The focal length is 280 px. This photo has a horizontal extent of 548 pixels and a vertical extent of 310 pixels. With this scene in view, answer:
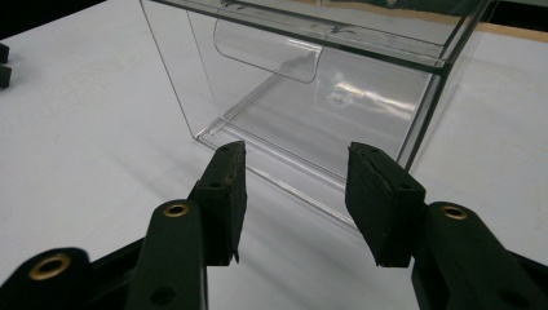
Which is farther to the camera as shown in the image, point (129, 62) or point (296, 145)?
point (129, 62)

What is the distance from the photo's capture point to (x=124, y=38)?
0.381 m

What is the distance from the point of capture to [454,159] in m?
0.200

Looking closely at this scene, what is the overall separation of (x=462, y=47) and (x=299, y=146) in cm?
13.7

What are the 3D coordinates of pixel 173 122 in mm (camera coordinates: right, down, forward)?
(-89, -29, 252)

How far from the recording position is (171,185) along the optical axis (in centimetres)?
20.3

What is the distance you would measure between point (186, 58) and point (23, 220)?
6.28 inches

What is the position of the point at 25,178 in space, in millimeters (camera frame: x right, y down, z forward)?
(-195, 19, 219)

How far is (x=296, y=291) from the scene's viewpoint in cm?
14.9

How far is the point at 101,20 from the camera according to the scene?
0.434 metres

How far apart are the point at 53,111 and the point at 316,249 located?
0.286 metres

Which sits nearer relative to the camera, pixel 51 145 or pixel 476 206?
pixel 476 206

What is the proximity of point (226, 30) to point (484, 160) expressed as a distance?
0.633 feet

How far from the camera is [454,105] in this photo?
0.239 meters

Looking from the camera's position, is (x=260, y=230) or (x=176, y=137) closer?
(x=260, y=230)

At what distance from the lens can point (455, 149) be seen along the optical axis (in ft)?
0.675

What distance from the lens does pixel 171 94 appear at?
0.919ft
